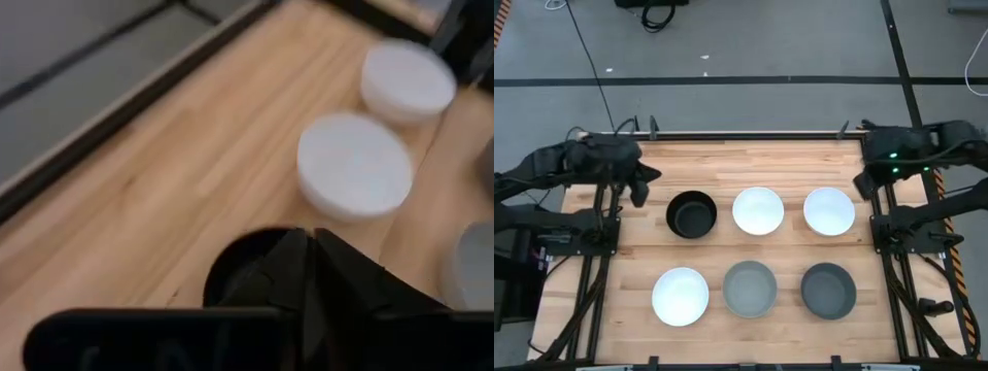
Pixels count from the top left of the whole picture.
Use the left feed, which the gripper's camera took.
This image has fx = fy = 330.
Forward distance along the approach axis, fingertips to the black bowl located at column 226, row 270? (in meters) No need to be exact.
0.21 m

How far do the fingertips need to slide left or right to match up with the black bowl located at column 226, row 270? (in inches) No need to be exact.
3 in to the left

